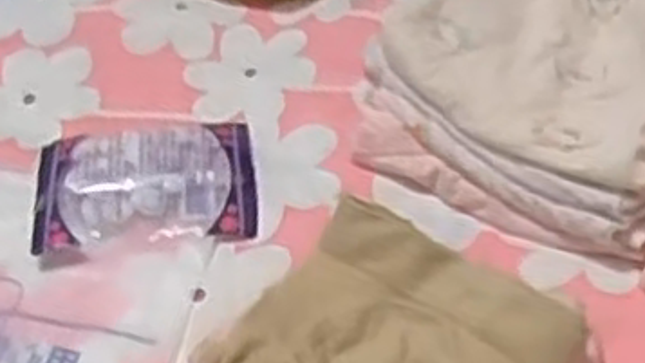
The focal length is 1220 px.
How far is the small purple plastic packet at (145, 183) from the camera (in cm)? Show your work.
Edges: (33, 203), (258, 183)
True size ~ 11.6 cm
Size in pixels = sqrt((258 - 33)**2 + (203 - 183)**2) = 226 px
Distance = focal length * true size / size in pixels = 1220 * 11.6 / 226 = 62.6 cm
